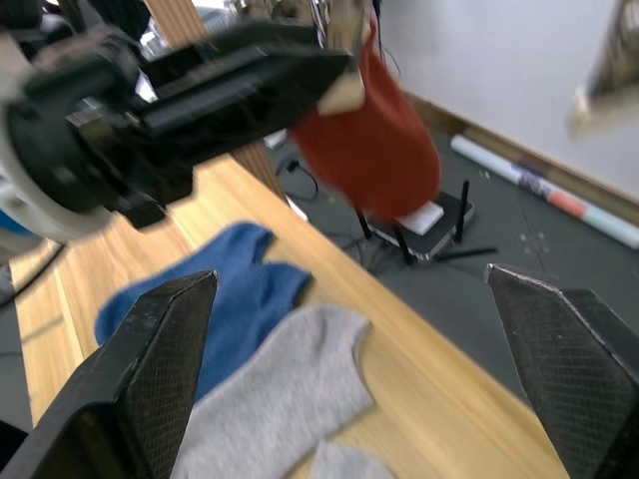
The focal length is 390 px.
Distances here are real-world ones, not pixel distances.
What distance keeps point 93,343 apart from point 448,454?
12.57 inches

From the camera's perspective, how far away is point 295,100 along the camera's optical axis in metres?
0.125

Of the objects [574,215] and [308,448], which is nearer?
[308,448]

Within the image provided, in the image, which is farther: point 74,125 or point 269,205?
point 269,205

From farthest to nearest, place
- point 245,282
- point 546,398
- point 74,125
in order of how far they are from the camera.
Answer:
point 245,282 > point 74,125 > point 546,398

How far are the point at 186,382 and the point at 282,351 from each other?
0.235m

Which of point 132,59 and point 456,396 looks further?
point 456,396

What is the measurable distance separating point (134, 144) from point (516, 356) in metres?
0.126

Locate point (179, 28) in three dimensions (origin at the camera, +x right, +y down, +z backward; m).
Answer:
(-0.168, -0.247, -0.458)

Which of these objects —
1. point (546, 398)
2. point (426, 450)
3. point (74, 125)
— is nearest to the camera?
point (546, 398)

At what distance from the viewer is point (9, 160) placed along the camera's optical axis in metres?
0.121

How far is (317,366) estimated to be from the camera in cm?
29.3

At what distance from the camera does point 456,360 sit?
0.276 metres

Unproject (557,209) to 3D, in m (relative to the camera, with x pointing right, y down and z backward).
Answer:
(0.646, -0.075, -1.054)

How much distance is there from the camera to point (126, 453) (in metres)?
0.061

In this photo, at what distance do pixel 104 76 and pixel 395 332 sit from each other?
0.824 feet

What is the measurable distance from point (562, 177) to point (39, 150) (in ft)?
3.880

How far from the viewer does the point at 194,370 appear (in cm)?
8.5

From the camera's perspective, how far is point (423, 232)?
102.7 cm

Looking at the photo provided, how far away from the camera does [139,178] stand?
0.135 m

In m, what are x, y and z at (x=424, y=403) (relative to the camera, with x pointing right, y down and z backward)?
(0.071, 0.114, -0.265)

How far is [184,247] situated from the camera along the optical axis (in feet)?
1.419

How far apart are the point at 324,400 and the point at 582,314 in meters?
0.239
